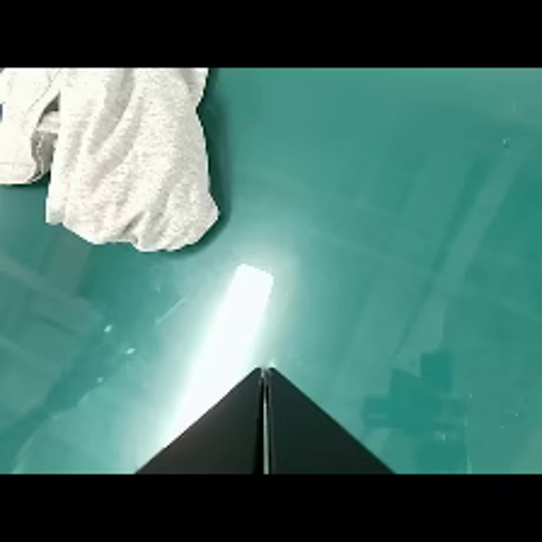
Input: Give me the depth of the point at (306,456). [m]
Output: 0.110 metres
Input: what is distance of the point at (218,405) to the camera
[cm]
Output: 13.8 centimetres
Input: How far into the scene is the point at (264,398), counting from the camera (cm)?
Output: 14.5 centimetres
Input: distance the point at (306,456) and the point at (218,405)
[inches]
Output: 1.3 inches
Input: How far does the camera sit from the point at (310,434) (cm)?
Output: 11.9 centimetres
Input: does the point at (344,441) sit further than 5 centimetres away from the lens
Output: yes
